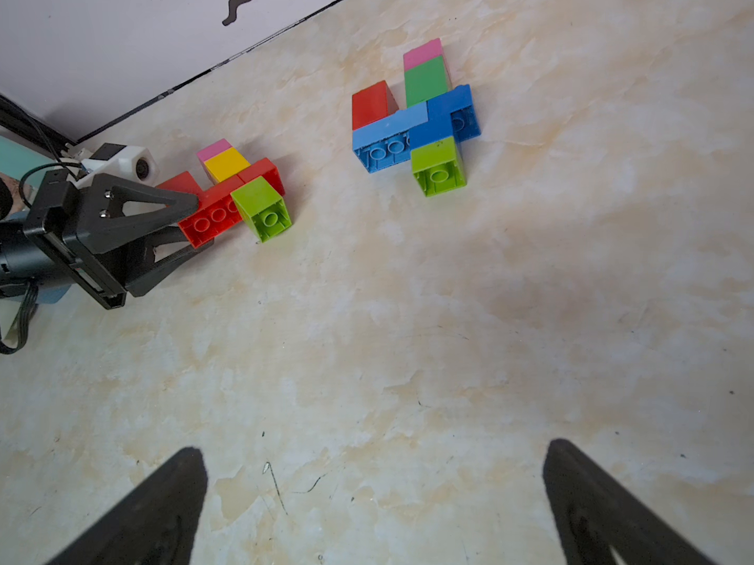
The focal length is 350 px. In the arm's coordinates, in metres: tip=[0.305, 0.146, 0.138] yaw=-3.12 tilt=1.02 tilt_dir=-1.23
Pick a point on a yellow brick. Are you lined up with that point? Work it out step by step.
Yellow brick: at (228, 163)
Spot straight below the gripper: (480, 464)
Offset right in the picture ≈ -0.197 m
Offset up in the picture ≈ 0.238 m
Picture right, in the arm's axes = (cos(yaw), sin(yaw)) = (cos(-3.12), sin(-3.12)) = (-1.000, -0.022)
Picture up, in the arm's axes = (-sin(yaw), cos(yaw)) = (0.022, -1.000)
Move = offset right * picture right + offset up * picture up = -0.197 * (-1.000, -0.022) + 0.238 * (0.022, -1.000) = (0.202, -0.234) m
New position = tip + move = (0.305, 0.146) + (0.202, -0.234) = (0.507, -0.088) m
Distance to move = sqrt(0.202^2 + (-0.234)^2) = 0.309 m
Lined up (within 0.02 m)? 0.309 >= 0.02, so no
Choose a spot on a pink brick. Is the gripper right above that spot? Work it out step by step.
Pink brick: at (431, 49)
Spot straight below the gripper: (480, 464)
Offset right in the picture ≈ 0.007 m, ignoring height (the point only appears left of the landing spot because of the viewpoint)
Offset up in the picture ≈ 0.277 m
Picture right, in the arm's axes = (cos(yaw), sin(yaw)) = (cos(-3.12), sin(-3.12)) = (-1.000, -0.022)
Picture up, in the arm's axes = (-sin(yaw), cos(yaw)) = (0.022, -1.000)
Move = offset right * picture right + offset up * picture up = 0.007 * (-1.000, -0.022) + 0.277 * (0.022, -1.000) = (-0.001, -0.277) m
New position = tip + move = (0.305, 0.146) + (-0.001, -0.277) = (0.304, -0.131) m
Distance to move = sqrt((-0.001)^2 + (-0.277)^2) = 0.277 m
Lined up (within 0.02 m)? 0.277 >= 0.02, so no
